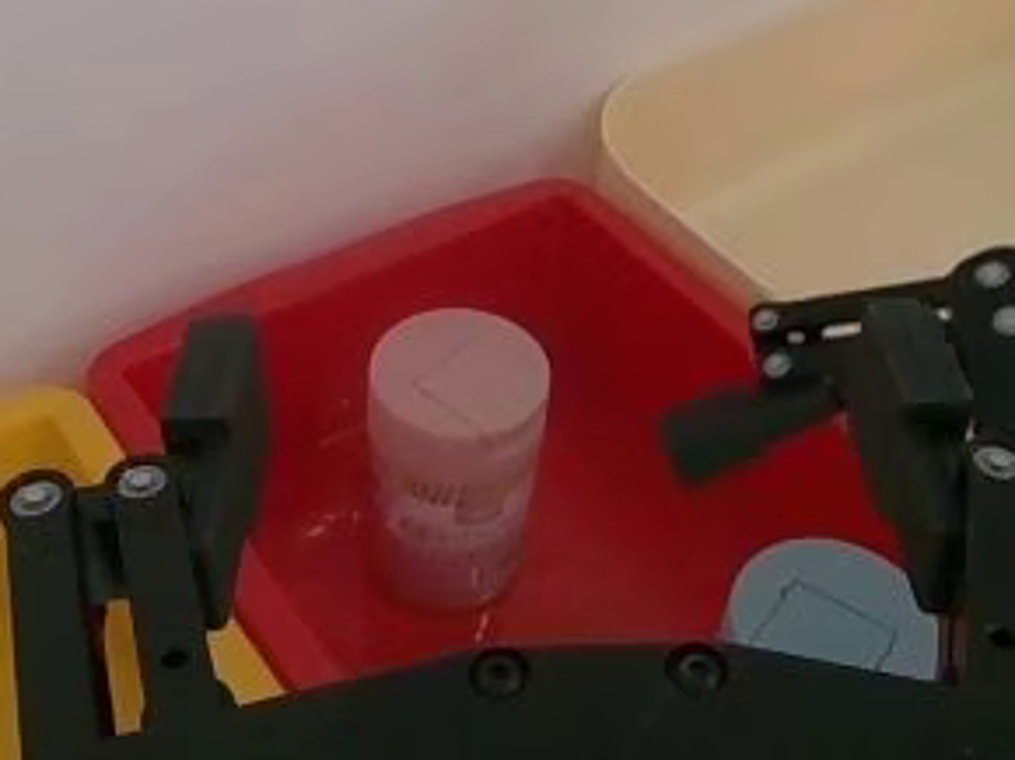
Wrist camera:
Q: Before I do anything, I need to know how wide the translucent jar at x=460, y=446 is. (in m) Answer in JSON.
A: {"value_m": 0.047}
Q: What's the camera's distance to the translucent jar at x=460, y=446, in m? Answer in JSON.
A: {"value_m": 0.367}
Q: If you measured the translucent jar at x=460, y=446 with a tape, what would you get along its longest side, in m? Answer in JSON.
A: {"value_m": 0.090}
